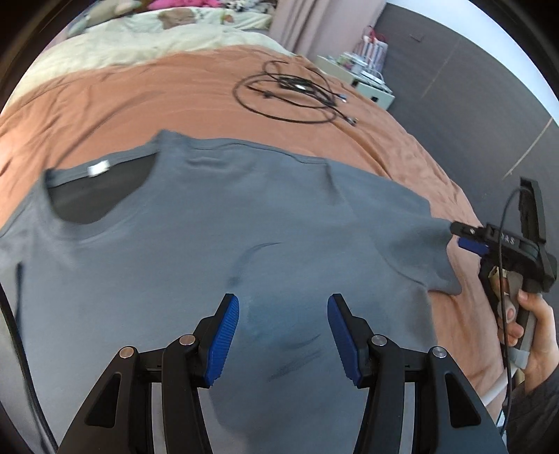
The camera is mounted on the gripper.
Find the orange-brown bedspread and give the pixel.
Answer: (140, 101)
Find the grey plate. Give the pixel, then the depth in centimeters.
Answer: Grey plate not found
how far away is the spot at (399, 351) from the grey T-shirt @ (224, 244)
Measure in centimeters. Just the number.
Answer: 14.7
